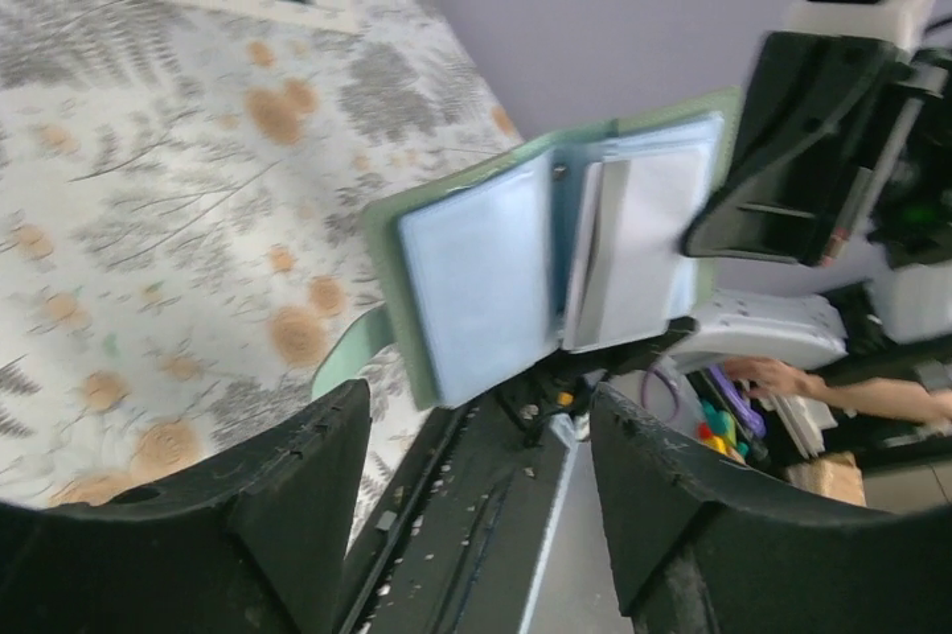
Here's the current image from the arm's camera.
Measured from the camera, the green cover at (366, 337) is 214 mm away.
For the fingers to line up with the green cover, the hand should shift 42 mm left.
